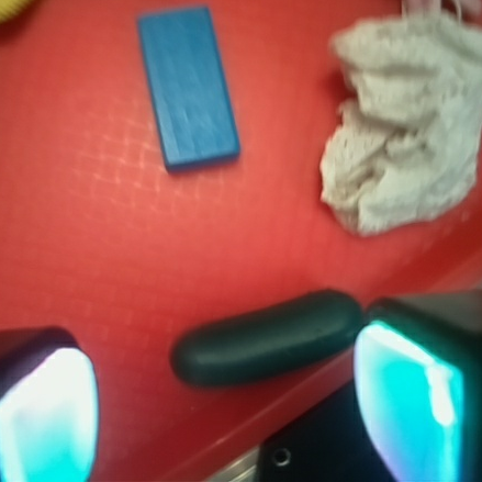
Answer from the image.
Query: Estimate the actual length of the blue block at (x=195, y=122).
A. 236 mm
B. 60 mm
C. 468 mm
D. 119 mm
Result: B.
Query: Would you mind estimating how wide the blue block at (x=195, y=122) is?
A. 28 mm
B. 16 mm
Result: A.
